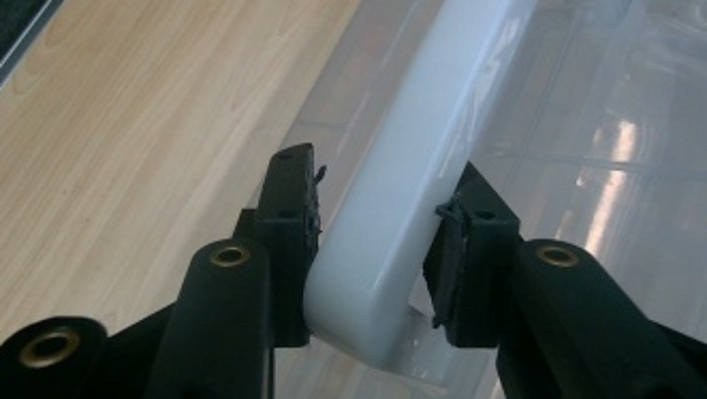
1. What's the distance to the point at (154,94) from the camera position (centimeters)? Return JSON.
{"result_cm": 36.1}
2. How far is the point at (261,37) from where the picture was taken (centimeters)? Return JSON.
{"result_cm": 37.3}
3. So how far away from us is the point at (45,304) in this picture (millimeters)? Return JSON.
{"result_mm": 324}
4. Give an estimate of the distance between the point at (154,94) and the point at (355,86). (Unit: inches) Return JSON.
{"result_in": 6.3}
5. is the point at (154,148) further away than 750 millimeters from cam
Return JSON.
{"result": false}
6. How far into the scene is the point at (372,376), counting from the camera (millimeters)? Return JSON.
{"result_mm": 315}
